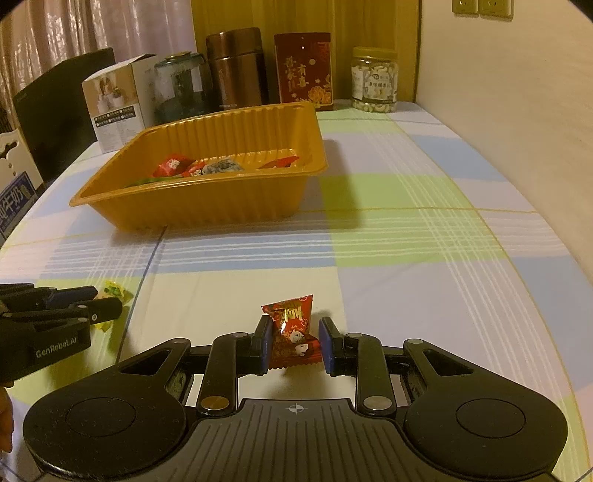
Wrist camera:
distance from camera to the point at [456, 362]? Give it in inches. 2.8 inches
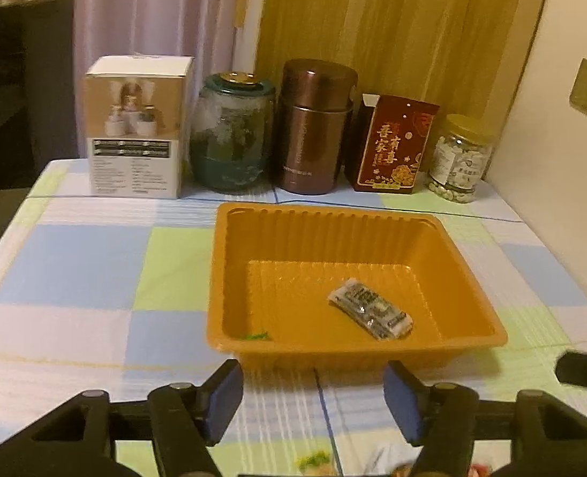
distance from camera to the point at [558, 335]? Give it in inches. 16.9 inches
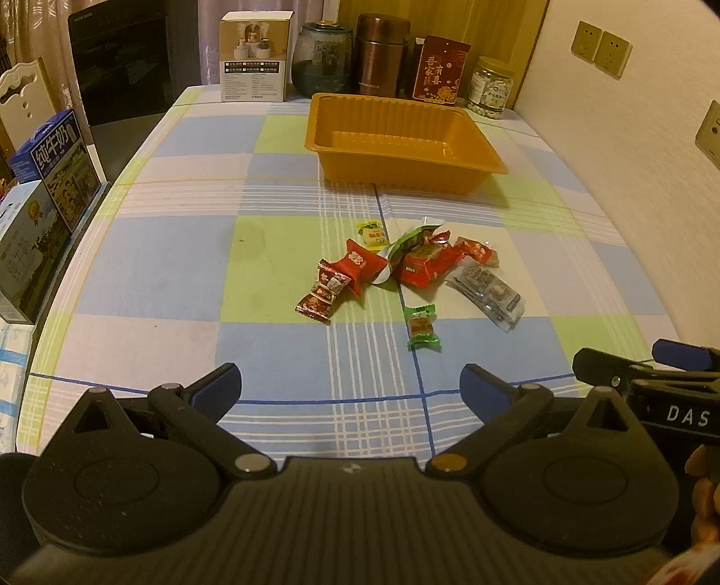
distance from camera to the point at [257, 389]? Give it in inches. 10.1 inches
